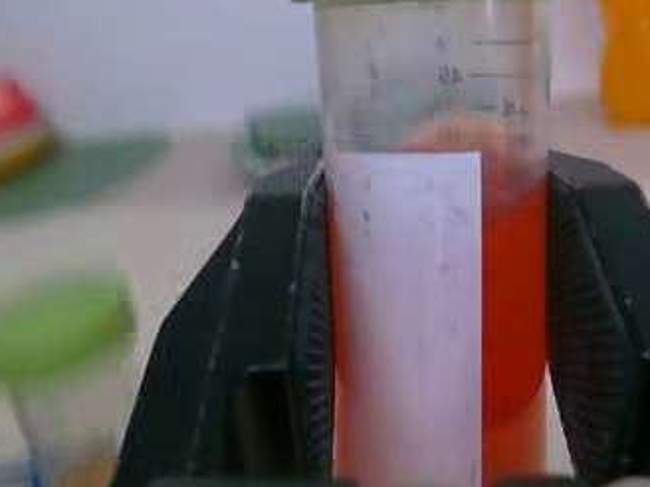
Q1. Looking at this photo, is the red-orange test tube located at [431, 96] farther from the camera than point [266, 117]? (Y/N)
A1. N

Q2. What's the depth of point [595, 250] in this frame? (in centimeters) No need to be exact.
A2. roughly 8 cm

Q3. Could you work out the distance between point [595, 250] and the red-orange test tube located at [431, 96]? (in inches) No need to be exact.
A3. roughly 1 in

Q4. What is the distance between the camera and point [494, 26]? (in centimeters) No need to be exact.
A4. roughly 8 cm

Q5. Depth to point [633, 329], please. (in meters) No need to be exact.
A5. roughly 0.07 m

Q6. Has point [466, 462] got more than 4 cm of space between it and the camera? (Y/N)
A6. Y

